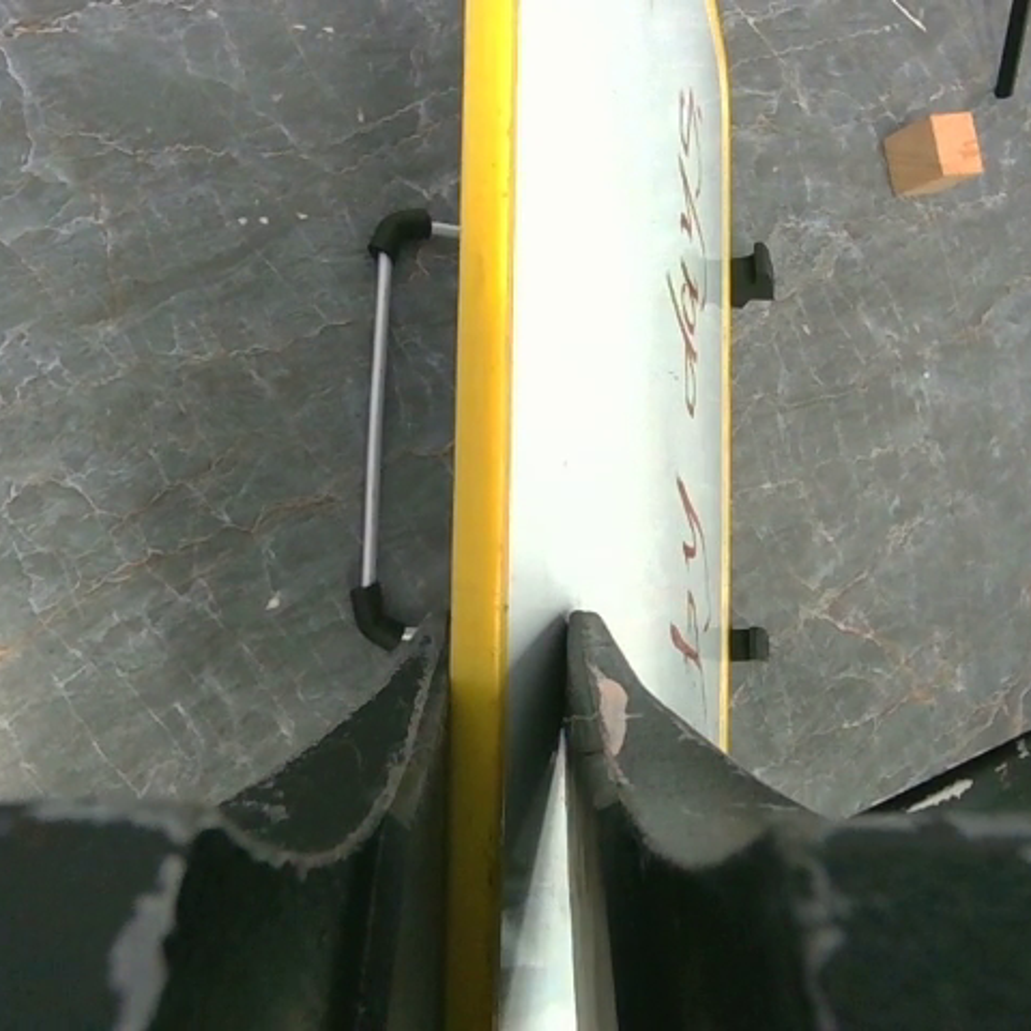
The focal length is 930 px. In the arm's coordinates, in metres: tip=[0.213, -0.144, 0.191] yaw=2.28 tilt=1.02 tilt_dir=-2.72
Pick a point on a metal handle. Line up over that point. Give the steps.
Metal handle: at (379, 411)
Spot straight below the gripper: (285, 610)
Gap right in the image: about 0.031 m
Gap up in the image: about 0.070 m
Image right, in the arm's axes = (cos(yaw), sin(yaw)) = (cos(2.28), sin(2.28)) = (-0.651, 0.759)
Image up, in the arm's axes = (-sin(yaw), cos(yaw)) = (-0.759, -0.651)
Move = gap right * image right + gap up * image up = 0.031 * (-0.651, 0.759) + 0.070 * (-0.759, -0.651) = (-0.073, -0.022) m
Goal = tip + move = (0.213, -0.144) + (-0.073, -0.022) = (0.140, -0.166) m
Length of the move = sqrt((-0.073)^2 + (-0.022)^2) = 0.076 m
Lined up before moving (within 0.02 m)? 0.076 >= 0.02, so no
